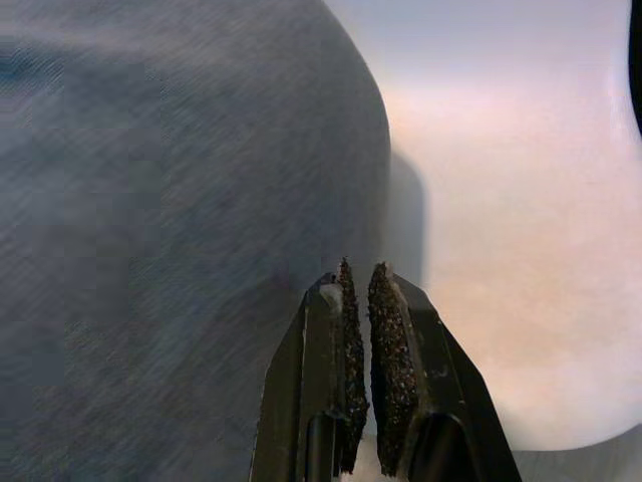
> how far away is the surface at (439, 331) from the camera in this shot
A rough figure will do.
8 cm
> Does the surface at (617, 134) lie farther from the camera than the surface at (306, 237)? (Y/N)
Y
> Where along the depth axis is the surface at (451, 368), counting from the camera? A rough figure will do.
7 cm
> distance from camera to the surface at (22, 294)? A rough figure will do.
10 cm
